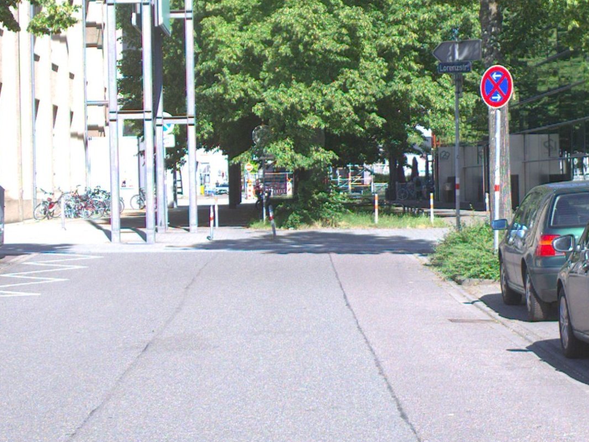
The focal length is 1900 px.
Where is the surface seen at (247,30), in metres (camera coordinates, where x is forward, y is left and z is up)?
(50.30, 1.24, 5.03)

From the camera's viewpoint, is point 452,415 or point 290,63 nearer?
point 452,415

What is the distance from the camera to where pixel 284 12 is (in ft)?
165

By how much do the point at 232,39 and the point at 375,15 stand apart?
431cm

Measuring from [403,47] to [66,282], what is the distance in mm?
23257

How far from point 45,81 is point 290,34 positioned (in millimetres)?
23458

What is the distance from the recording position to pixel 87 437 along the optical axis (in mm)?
11410

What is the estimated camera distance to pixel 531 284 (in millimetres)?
21123

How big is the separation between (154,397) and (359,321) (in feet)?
23.7

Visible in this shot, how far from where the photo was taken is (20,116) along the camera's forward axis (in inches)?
2542

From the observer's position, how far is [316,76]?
49084 mm

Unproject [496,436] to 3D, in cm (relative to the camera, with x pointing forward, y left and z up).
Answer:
(1134, -121, -128)

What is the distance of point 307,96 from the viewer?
161 feet

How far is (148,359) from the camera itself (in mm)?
16466

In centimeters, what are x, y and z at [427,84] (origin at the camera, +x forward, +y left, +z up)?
(5081, -358, 363)

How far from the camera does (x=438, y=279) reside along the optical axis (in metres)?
27.5

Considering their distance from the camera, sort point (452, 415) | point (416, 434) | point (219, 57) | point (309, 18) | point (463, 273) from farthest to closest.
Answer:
point (219, 57) → point (309, 18) → point (463, 273) → point (452, 415) → point (416, 434)

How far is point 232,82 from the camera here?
54370 millimetres

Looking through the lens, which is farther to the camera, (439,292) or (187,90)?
(187,90)

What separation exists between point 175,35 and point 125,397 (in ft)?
123

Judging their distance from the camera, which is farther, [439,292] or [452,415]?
[439,292]

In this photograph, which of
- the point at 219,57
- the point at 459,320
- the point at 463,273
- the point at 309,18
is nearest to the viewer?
the point at 459,320

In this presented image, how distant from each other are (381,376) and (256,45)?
1407 inches
